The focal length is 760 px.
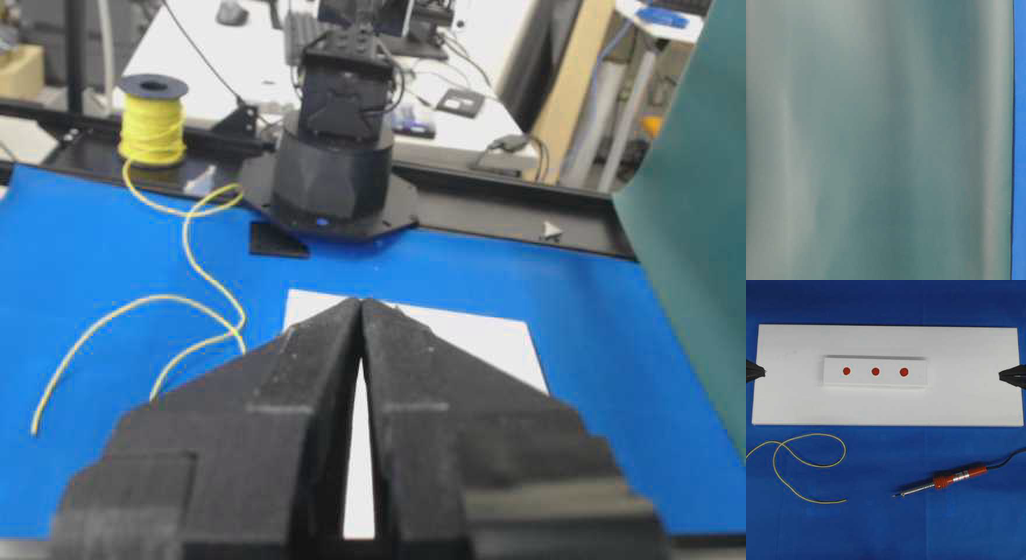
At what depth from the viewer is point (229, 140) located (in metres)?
0.941

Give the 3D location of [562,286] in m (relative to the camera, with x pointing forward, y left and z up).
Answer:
(0.793, -0.204, 0.005)

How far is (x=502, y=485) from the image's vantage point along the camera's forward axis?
0.070 meters

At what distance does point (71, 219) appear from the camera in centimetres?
73.8

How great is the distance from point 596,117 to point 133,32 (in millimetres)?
1719

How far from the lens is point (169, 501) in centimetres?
6.7

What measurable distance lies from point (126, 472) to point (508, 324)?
2.146ft

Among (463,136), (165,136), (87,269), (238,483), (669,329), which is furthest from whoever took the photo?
(463,136)

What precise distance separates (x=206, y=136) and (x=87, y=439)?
523 millimetres

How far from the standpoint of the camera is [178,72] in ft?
3.954

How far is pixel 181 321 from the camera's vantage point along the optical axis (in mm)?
627

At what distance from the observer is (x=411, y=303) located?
2.330 ft

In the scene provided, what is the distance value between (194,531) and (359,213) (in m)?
0.728

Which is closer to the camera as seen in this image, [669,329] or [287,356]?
[287,356]

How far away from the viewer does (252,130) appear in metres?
0.980

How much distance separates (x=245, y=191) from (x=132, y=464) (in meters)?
0.747

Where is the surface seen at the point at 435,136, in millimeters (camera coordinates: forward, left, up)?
(1150, -104, 235)

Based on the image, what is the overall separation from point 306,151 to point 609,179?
7.753 feet

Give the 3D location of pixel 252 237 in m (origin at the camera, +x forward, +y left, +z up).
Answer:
(0.761, 0.116, 0.054)

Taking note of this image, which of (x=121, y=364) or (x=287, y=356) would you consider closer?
(x=287, y=356)

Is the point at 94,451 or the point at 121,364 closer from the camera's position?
the point at 94,451

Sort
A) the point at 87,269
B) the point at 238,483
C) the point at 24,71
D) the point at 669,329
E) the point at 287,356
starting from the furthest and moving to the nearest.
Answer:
the point at 24,71
the point at 669,329
the point at 87,269
the point at 287,356
the point at 238,483

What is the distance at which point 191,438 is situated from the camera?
75 millimetres
